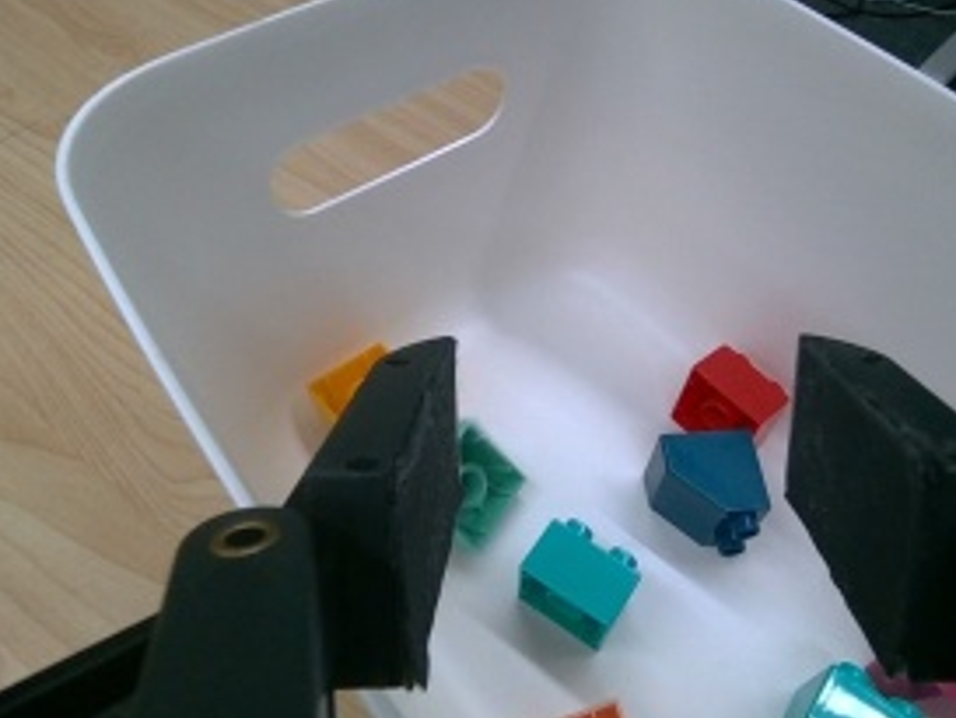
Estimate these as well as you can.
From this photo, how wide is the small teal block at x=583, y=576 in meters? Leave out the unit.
0.031

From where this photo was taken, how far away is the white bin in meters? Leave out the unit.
0.247

